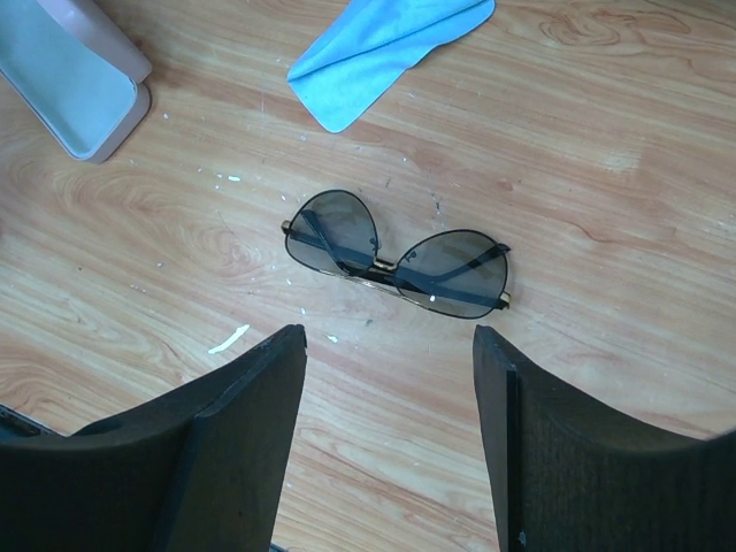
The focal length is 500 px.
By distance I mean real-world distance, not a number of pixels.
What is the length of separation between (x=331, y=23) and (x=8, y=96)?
0.837 ft

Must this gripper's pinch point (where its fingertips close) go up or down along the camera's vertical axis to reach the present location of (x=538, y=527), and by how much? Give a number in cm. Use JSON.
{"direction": "down", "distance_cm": 2.0}

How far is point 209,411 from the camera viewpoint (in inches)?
3.34

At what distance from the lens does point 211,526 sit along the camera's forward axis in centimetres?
8.1

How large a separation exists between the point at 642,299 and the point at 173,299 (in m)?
0.296

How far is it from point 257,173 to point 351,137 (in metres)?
0.067

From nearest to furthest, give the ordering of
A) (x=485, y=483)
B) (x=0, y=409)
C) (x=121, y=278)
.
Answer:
1. (x=485, y=483)
2. (x=121, y=278)
3. (x=0, y=409)

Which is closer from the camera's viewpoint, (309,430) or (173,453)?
(173,453)

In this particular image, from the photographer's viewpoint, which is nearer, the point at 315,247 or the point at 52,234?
the point at 315,247

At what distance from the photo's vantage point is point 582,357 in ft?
0.897

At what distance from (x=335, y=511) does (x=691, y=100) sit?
0.321 m

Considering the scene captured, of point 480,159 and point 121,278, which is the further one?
point 121,278

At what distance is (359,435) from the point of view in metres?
0.307

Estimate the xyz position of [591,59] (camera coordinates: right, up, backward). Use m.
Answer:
(0.131, 0.127, -0.277)

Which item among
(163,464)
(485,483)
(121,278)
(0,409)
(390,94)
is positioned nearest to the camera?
(163,464)

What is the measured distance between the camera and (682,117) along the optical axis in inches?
10.35

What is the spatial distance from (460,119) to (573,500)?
27.0cm

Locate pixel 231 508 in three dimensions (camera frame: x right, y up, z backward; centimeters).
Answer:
(-2.4, -4.2, -9.0)

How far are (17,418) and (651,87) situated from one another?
478 mm

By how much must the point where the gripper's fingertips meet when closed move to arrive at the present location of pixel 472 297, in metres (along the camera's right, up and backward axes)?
(0.056, 0.006, -0.140)

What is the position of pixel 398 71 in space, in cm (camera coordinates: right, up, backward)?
(1.9, 12.7, -30.7)

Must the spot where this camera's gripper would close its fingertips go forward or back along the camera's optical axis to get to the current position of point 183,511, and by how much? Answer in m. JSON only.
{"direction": "back", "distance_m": 0.078}

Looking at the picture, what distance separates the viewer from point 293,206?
0.324m

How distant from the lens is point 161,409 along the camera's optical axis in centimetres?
8.6

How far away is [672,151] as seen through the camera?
264 millimetres

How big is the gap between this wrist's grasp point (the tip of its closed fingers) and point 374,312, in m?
0.158

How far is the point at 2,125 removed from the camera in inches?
15.28
